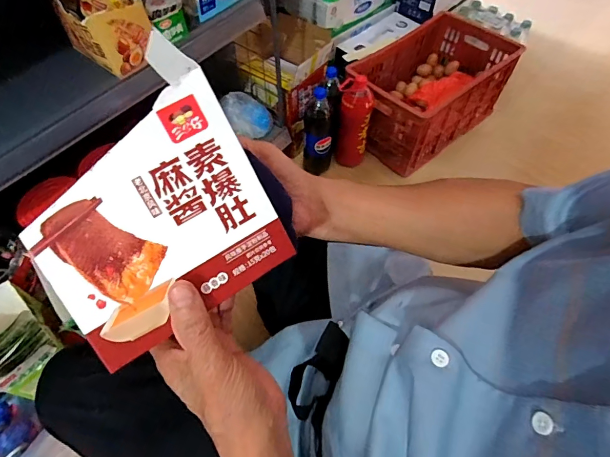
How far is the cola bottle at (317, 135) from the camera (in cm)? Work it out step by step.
Edges: (318, 85), (317, 175)
True size ≈ 26.3 cm
Size in the image = √((318 − 317)² + (175 − 85)²) = 90 px
Focal length ≈ 380 px
Depth = focal length × true size ÷ size in the image = 380 × 26.3 ÷ 90 = 111.0 cm
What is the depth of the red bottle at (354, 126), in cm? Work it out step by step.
Edges: (359, 73), (351, 167)
True size ≈ 27.9 cm
Size in the image = √((359 − 351)² + (167 − 73)²) = 94 px
Depth = focal length × true size ÷ size in the image = 380 × 27.9 ÷ 94 = 112.8 cm
